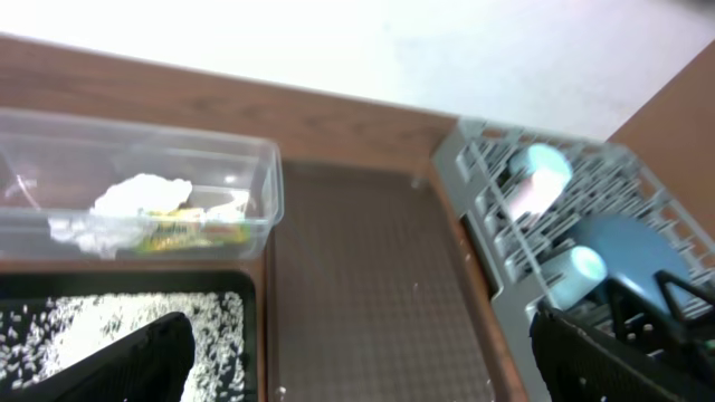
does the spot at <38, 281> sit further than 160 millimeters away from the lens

Yes.

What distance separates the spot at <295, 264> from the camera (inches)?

Around 19.0 inches.

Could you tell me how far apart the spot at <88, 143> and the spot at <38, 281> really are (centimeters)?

Around 16.0 centimeters.

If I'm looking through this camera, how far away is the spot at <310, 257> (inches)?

Around 19.6 inches.

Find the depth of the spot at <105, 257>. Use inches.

Around 15.9 inches.

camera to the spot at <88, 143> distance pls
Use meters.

Around 0.420 meters.

